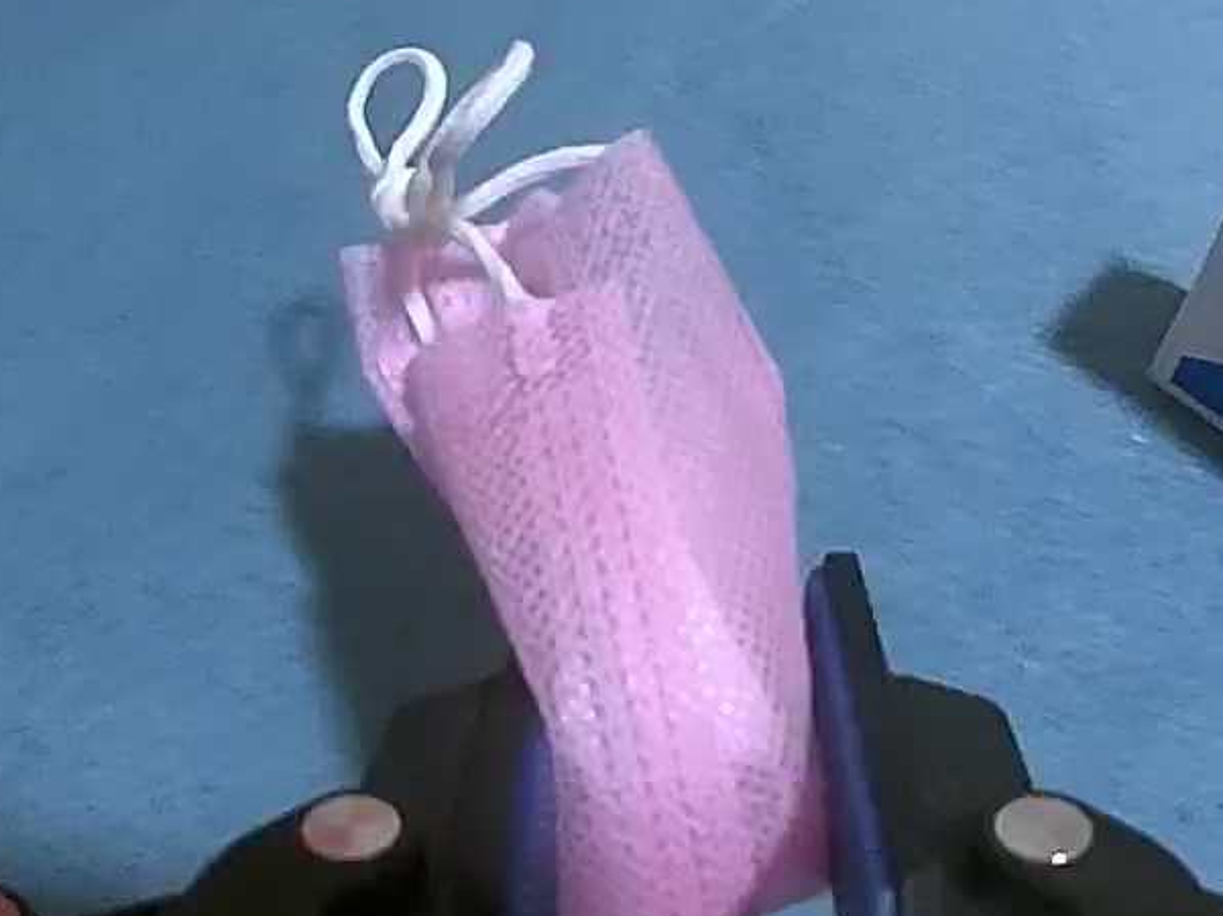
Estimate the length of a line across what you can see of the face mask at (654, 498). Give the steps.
True span ≈ 3.1 cm
Endpoints: (463, 543), (794, 466)
Apparent span = √((794 - 463)² + (543 - 466)²) = 340 px
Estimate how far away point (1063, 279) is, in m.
0.231
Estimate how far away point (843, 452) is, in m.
0.198
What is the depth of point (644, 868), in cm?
9.4
